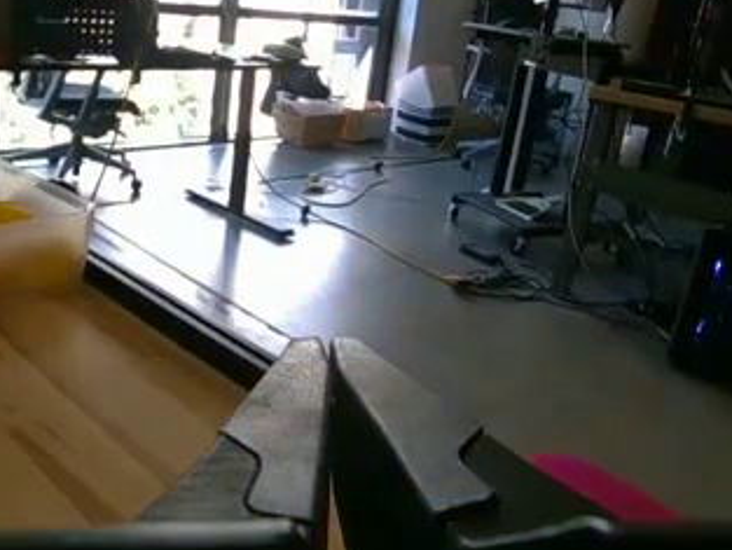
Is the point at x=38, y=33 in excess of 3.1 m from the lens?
No.

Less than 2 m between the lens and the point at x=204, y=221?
No.

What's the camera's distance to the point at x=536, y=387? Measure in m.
2.47 m.

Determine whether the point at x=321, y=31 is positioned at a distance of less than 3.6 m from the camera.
No.

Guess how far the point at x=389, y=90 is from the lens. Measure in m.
5.51 m.

